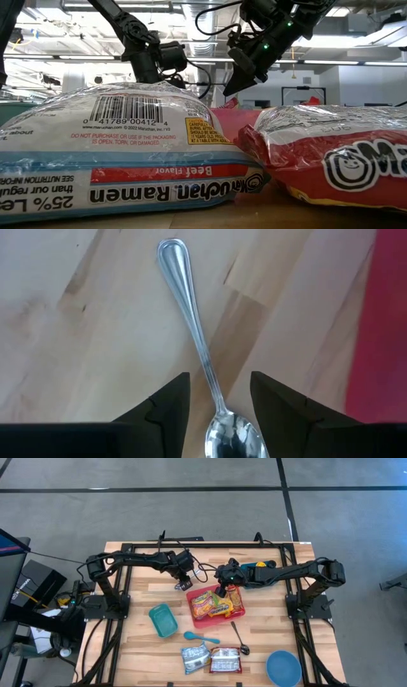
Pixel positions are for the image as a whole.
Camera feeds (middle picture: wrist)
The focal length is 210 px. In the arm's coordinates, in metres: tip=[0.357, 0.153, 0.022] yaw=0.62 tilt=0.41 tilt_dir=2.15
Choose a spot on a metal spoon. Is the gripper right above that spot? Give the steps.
Metal spoon: at (193, 330)
Where the gripper would land: (218, 376)
Offset right in the image ≈ -0.018 m
Offset up in the image ≈ 0.031 m
Image right, in the arm's axes = (cos(yaw), sin(yaw)) = (cos(0.62), sin(0.62)) = (0.814, 0.581)
Image up, in the arm's axes = (-sin(yaw), cos(yaw)) = (-0.581, 0.814)
Move = offset right × image right + offset up × image up = -0.018 × (0.814, 0.581) + 0.031 × (-0.581, 0.814) = (-0.033, 0.015) m
Goal = tip + move = (0.357, 0.153) + (-0.033, 0.015) = (0.324, 0.168) m
Distance to move = √((-0.033)² + 0.015²) = 0.036 m
Lined up (within 0.02 m)? 0.036 ≥ 0.02, so no
